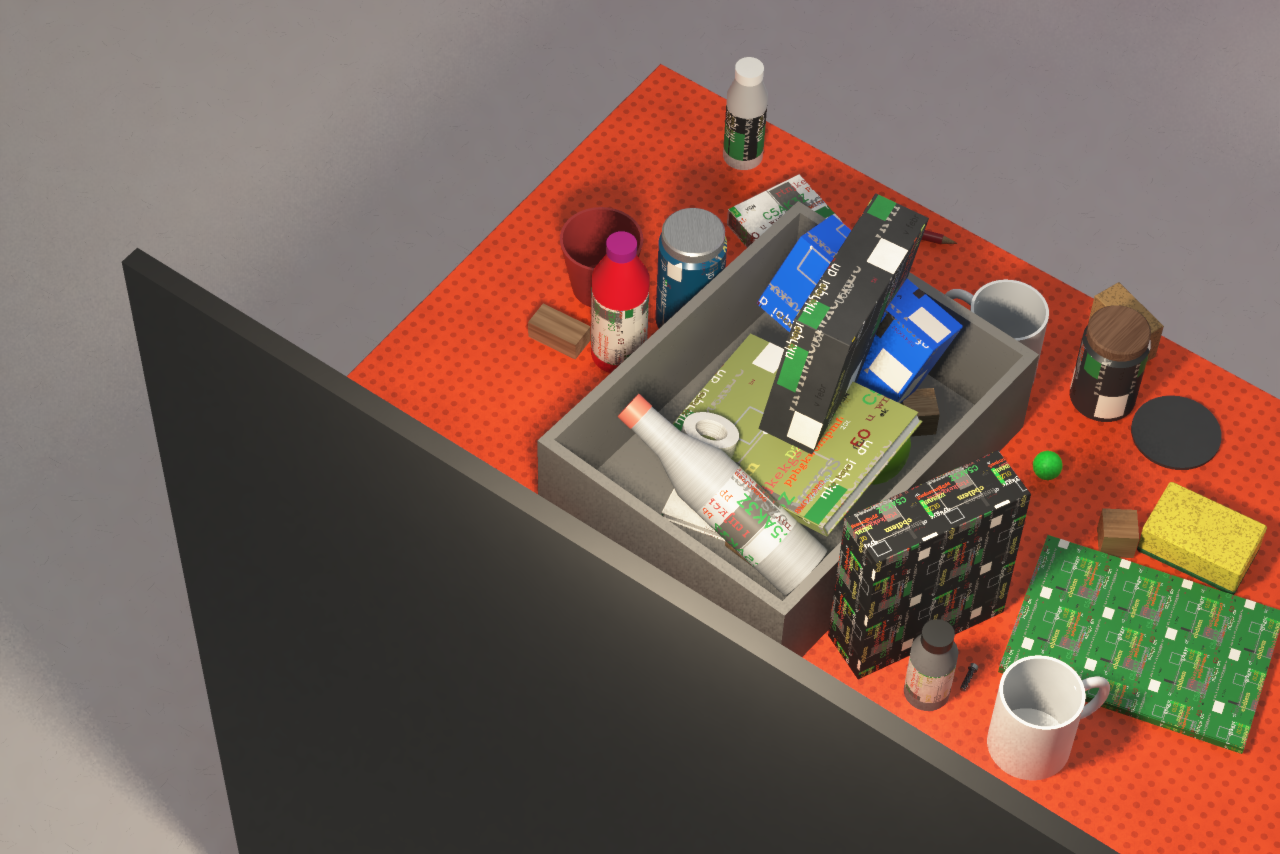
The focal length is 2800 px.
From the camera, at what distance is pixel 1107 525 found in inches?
107.28

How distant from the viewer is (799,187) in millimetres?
2984

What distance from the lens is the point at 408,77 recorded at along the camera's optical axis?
4173mm

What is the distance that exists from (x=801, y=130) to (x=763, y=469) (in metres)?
1.524

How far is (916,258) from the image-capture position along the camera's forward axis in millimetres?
2964

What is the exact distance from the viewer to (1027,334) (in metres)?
2.865

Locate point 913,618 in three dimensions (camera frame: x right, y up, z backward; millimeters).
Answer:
(255, -179, -2614)

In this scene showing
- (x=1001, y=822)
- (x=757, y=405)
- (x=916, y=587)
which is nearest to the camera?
(x=1001, y=822)

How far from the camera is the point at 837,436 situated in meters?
2.678

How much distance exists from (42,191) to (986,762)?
1.957 metres

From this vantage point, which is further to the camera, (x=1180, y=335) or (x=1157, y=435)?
(x=1180, y=335)

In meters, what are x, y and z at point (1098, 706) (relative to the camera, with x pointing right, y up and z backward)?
(0.426, -0.259, -2.603)

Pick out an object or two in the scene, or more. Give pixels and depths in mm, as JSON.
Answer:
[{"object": "bottle", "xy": [745, 116], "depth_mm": 2964}, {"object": "coaster", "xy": [1176, 432], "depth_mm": 2831}]

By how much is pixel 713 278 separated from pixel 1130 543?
19.21 inches

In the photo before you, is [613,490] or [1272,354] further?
[1272,354]

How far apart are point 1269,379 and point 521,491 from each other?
187.2cm

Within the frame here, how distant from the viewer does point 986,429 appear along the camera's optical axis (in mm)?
2737

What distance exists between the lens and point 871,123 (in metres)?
4.138
